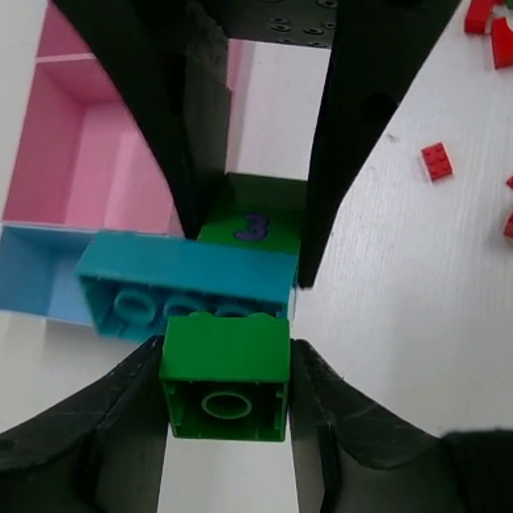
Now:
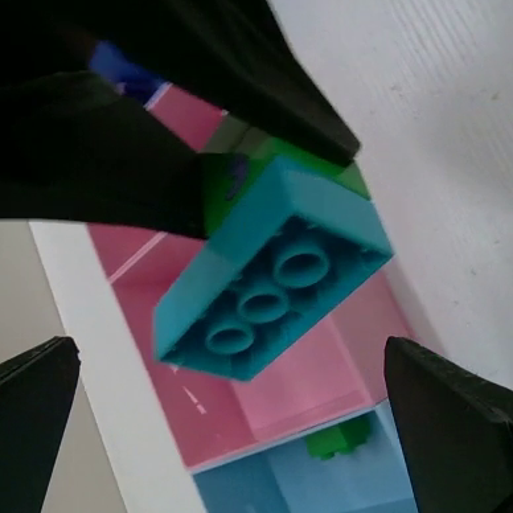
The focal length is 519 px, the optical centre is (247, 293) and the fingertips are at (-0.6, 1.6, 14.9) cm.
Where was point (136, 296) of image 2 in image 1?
[46, 87]
